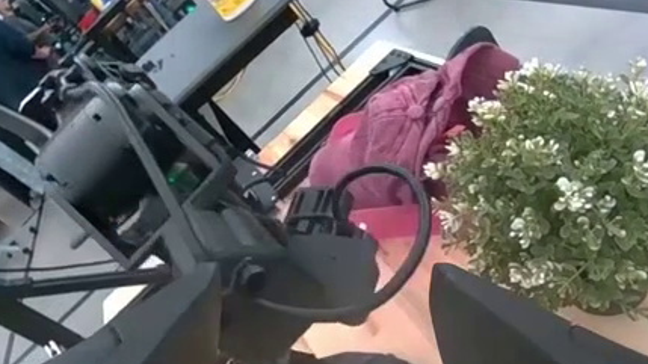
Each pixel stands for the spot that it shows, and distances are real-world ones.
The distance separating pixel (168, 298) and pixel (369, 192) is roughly 50 centimeters.
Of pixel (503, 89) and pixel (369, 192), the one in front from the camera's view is pixel (503, 89).
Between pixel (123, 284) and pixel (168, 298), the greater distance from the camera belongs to pixel (123, 284).
